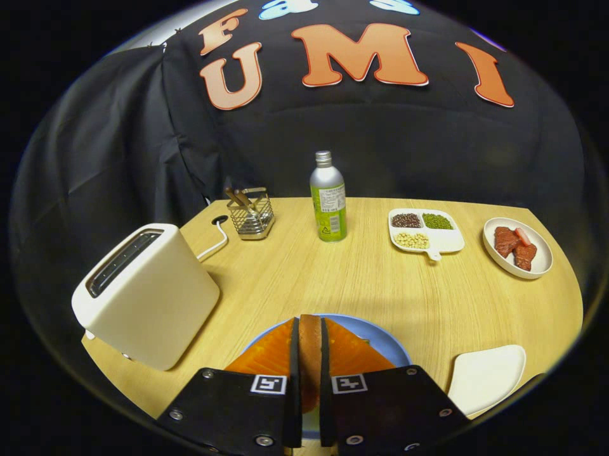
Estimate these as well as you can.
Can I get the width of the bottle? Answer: 6.2 cm
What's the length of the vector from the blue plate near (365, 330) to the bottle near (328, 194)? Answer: 25.9 cm
